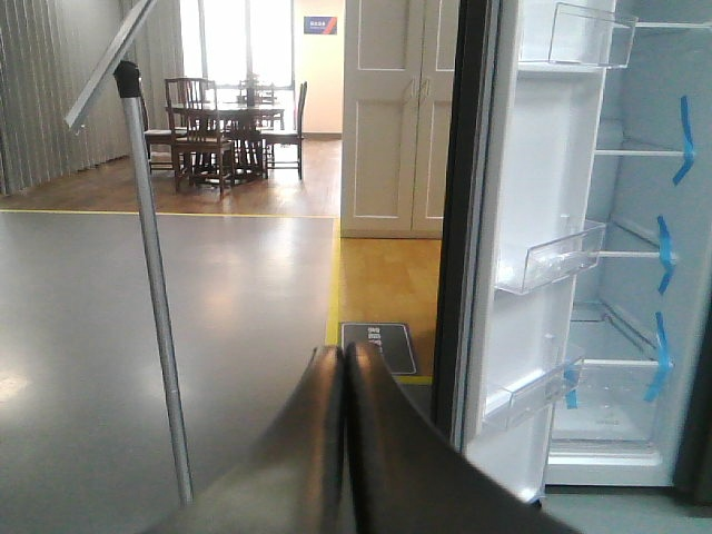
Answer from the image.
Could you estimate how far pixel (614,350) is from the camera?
1.63 metres

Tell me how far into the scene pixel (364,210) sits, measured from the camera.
3.79 metres

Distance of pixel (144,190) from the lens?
0.84 metres

